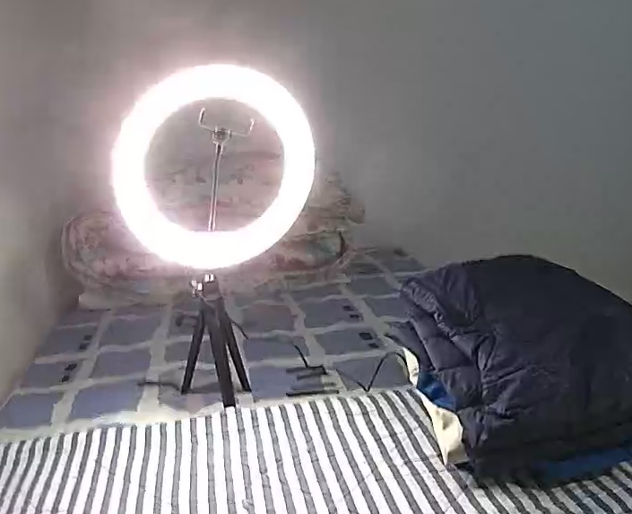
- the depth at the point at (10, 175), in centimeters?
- It's roughly 100.2 cm from the lens.
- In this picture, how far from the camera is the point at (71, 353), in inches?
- Somewhere near 41.2 in.
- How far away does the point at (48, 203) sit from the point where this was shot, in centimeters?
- Roughly 122.7 cm from the viewpoint.
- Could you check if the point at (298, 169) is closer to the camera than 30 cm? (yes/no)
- No
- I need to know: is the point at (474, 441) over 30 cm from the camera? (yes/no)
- Yes
